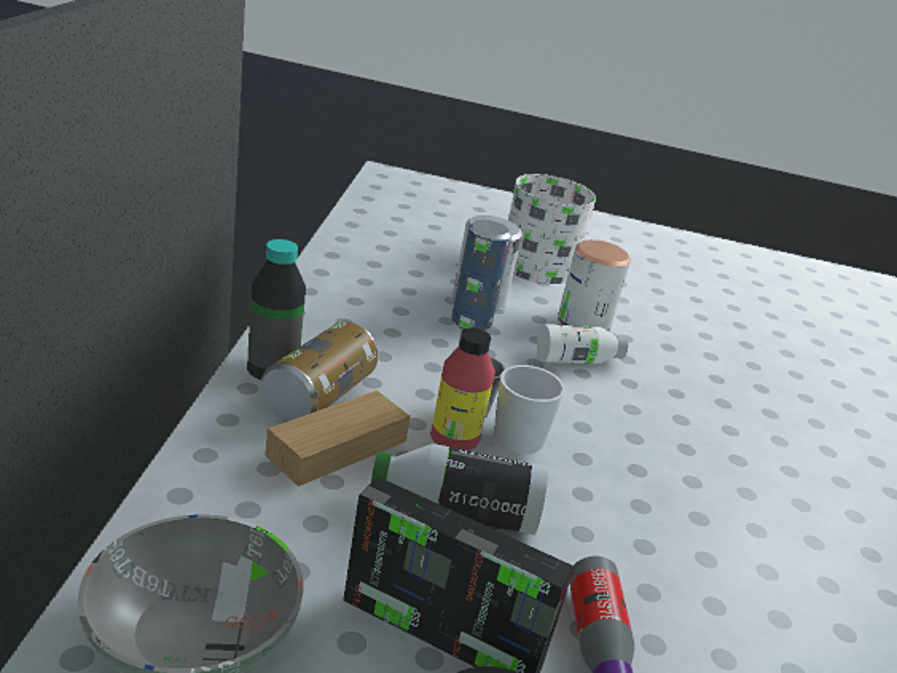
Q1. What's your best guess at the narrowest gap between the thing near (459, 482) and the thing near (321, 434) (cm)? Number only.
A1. 3.4

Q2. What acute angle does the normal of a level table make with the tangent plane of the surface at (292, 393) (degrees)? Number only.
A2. 0

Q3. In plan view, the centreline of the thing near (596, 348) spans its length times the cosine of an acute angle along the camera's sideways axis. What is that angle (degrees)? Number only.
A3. 12

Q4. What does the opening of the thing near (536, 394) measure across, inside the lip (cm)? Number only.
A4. 6.1

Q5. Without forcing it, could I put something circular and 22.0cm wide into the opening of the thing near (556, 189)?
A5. nope

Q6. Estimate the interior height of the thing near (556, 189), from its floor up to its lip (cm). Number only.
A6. 12.1

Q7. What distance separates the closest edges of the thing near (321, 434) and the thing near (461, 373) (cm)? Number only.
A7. 2.8

